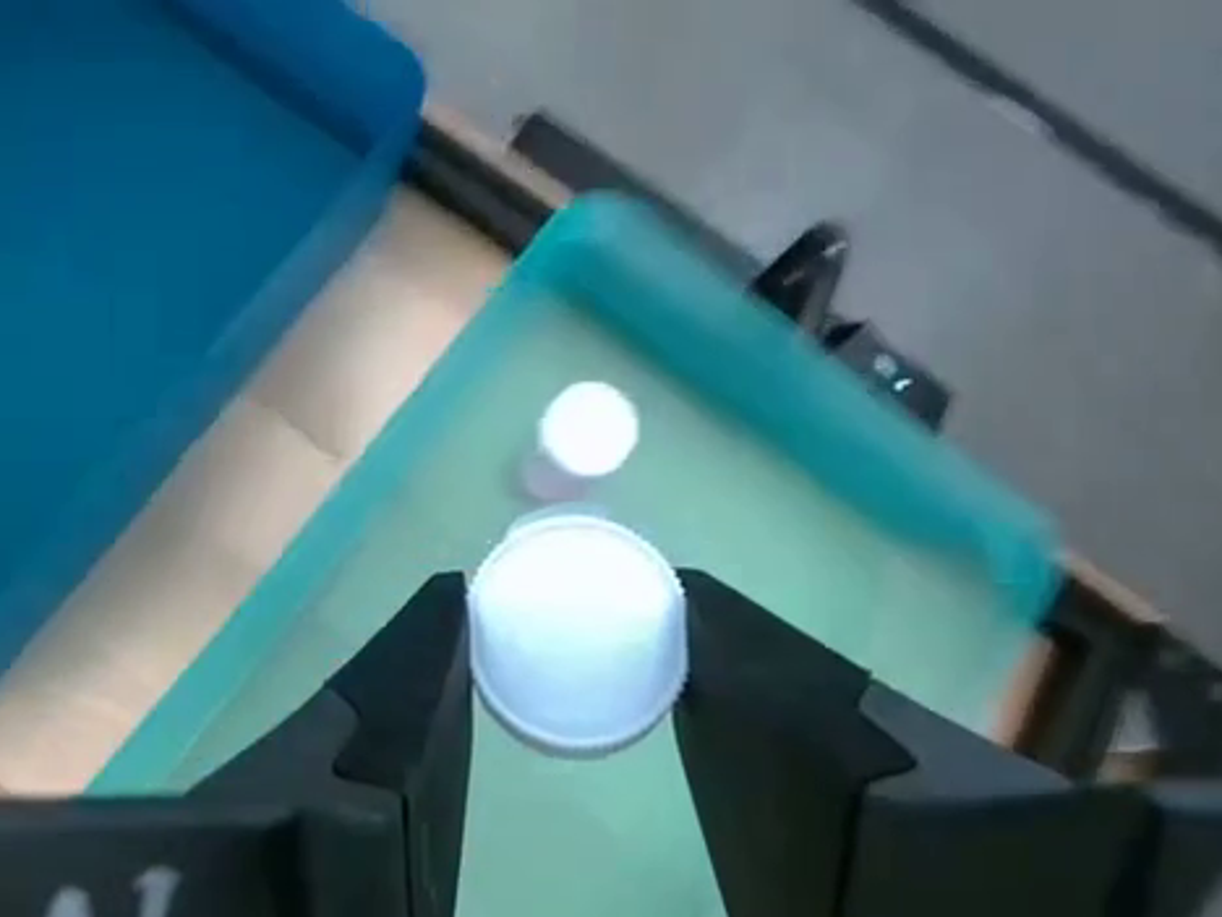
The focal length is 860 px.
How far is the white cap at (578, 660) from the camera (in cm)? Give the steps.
True size ≈ 2.6 cm
Endpoints: (578, 515), (578, 756)
Size in the image = 756 − 515 = 241 px
Depth = focal length × true size ÷ size in the image = 860 × 2.6 ÷ 241 = 9.3 cm
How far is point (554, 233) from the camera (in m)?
0.26
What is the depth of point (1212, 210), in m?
1.21
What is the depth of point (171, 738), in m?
0.25
